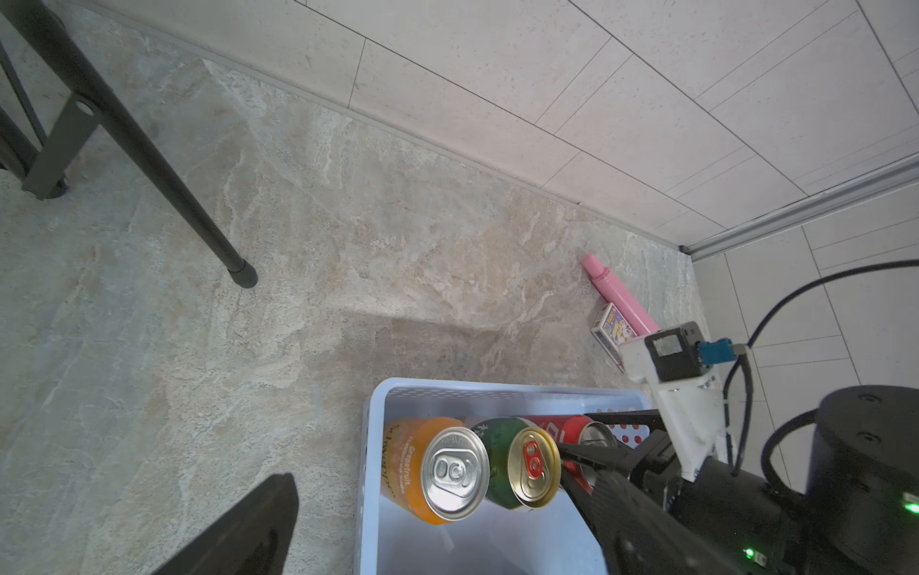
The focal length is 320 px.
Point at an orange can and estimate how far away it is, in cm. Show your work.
Location: (435, 456)
Endpoints: (381, 469), (488, 472)
Size in pixels = √((488 − 381)² + (472 − 469)²) = 107 px
Real size ≈ 7.6 cm
Depth = focal length × real size ÷ size in pixels = 320 × 7.6 ÷ 107 = 22.7 cm
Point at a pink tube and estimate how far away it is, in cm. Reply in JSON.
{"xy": [608, 284], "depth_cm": 49.6}
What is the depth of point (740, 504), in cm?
20.0
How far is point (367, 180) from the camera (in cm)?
36.9
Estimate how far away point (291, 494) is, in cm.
8.9
